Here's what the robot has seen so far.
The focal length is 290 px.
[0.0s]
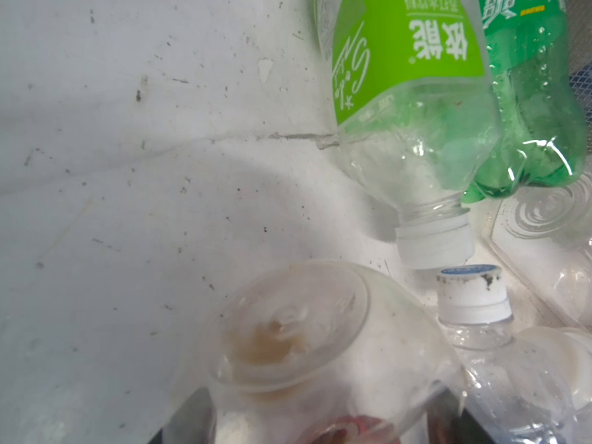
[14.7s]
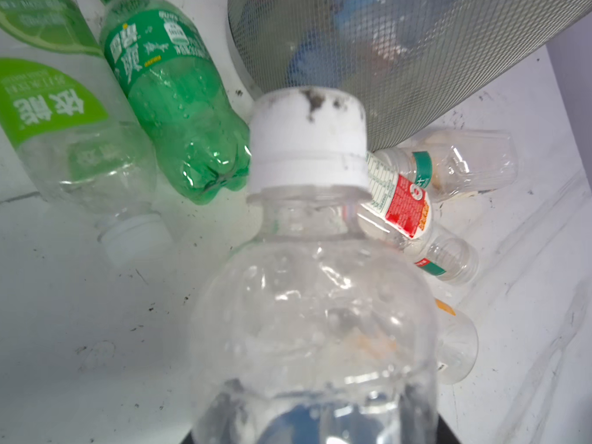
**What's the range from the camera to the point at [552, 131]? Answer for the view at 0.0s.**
About 12.4 cm

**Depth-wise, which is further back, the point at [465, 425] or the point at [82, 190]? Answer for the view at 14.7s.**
The point at [465, 425]

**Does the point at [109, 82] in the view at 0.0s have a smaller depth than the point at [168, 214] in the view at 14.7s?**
Yes

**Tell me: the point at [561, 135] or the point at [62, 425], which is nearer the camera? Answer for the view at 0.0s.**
The point at [62, 425]

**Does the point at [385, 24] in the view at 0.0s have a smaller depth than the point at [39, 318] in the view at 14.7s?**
Yes

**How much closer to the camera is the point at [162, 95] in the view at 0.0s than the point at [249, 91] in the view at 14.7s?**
14.5 cm

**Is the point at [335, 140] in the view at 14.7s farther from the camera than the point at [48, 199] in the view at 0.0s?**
No

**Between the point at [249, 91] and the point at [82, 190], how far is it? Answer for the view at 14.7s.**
About 15.6 cm

